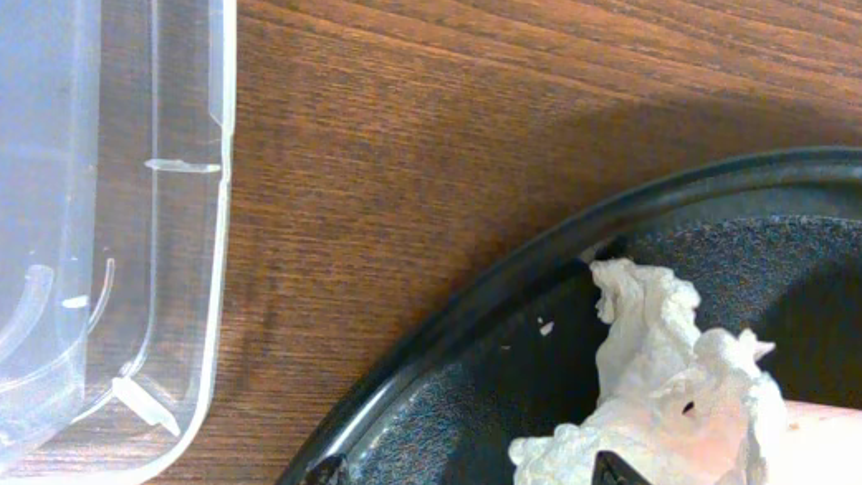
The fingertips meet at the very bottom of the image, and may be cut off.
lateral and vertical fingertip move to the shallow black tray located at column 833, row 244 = 11.2 cm to the right and 1.3 cm up.
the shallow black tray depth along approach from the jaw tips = 8.6 cm.
